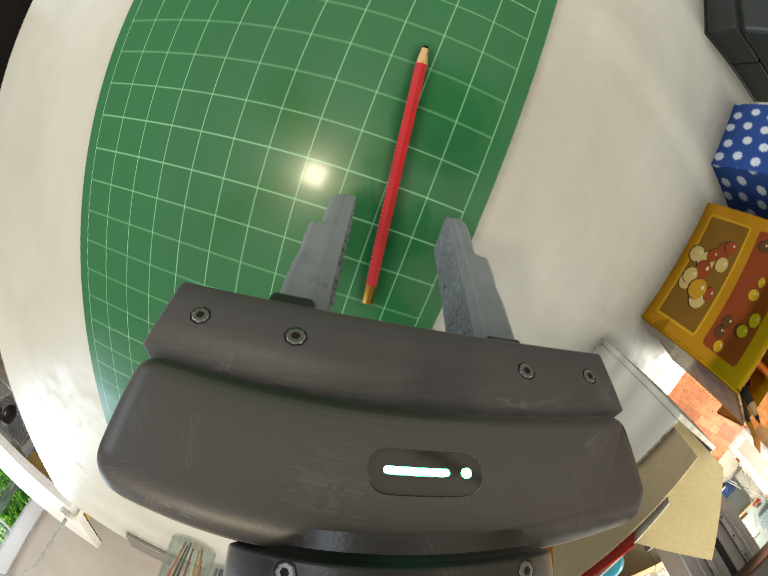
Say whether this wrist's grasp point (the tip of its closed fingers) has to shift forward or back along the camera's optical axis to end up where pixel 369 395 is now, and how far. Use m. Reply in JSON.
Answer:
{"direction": "back", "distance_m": 0.095}

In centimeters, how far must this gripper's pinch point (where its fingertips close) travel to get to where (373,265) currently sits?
5.0

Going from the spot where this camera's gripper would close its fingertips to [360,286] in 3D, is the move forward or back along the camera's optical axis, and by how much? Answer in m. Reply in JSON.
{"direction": "forward", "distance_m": 0.056}

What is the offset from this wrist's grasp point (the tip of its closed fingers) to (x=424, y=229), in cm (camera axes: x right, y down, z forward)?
(1.9, -0.6, 4.4)

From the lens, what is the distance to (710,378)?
0.15 m

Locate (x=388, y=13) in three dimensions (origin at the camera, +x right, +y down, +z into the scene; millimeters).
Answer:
(3, -164, 143)

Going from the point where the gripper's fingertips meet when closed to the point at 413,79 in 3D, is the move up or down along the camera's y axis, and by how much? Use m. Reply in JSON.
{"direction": "up", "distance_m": 0.088}

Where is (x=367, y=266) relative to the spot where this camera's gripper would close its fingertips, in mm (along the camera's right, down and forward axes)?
(-16, 17, 52)

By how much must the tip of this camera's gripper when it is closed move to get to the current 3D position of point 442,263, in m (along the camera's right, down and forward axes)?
(0.019, 0.020, -0.013)

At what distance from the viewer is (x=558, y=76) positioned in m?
0.16

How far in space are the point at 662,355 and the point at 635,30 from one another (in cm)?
31.5

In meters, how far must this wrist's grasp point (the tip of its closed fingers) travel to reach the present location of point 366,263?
0.06

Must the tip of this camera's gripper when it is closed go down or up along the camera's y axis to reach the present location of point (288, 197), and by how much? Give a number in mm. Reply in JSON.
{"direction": "up", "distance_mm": 24}

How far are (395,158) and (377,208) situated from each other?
0.106 ft

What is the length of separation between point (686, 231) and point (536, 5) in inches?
9.13

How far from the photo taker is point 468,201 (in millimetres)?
188

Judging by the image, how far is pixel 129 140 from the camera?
0.524ft

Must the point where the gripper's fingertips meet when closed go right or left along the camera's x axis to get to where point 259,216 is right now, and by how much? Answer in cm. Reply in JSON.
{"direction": "left", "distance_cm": 8.4}

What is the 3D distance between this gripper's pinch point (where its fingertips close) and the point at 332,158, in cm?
6.4

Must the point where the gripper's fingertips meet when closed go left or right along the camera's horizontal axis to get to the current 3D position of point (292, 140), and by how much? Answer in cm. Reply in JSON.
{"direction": "left", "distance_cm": 6.0}
